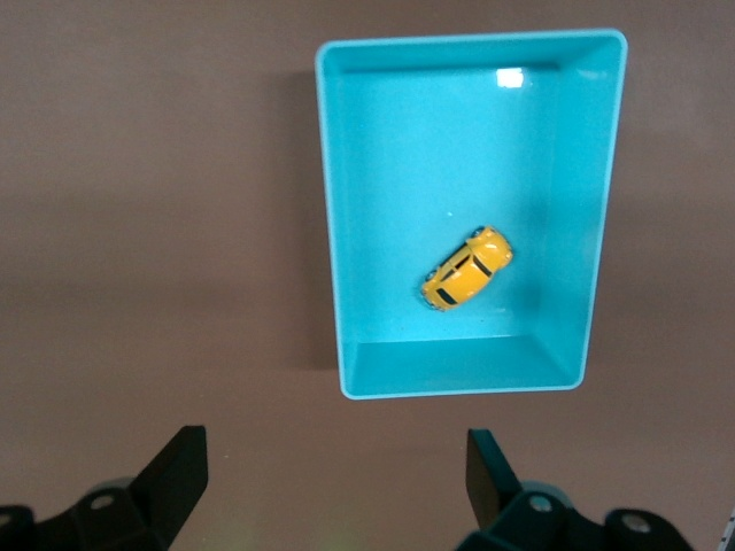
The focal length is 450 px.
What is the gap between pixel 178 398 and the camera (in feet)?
1.821

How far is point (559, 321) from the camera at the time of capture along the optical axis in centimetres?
47.4

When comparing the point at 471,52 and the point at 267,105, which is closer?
the point at 471,52

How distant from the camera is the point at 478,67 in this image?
0.432 metres

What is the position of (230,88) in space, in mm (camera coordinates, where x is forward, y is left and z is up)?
(439, 139, 187)

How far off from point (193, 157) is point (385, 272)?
0.781ft

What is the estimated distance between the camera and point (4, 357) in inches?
20.89

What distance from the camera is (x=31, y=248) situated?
488mm

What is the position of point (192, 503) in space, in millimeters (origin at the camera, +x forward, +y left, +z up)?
(139, 56, -72)

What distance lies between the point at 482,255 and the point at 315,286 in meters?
0.189

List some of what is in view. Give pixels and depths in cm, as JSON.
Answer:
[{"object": "bin", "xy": [333, 219], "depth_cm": 38.3}, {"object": "car", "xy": [466, 268], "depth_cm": 46.9}]

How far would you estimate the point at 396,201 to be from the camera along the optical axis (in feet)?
1.577

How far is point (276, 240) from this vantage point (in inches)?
19.33

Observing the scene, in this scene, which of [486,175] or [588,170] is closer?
[588,170]

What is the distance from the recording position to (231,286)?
50.7 centimetres

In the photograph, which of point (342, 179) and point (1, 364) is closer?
point (342, 179)

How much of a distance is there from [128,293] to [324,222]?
24.2 centimetres

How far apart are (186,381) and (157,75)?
1.141 feet
